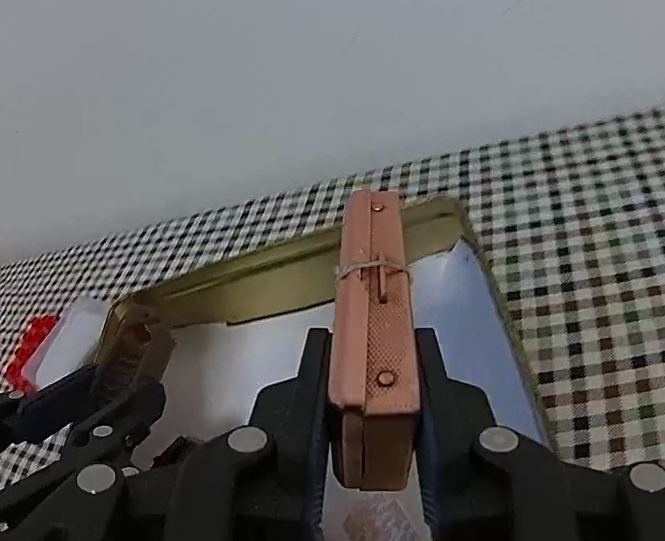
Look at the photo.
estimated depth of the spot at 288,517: 2.7 in
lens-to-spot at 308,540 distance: 2.7 in
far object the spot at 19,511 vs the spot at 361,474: the spot at 19,511
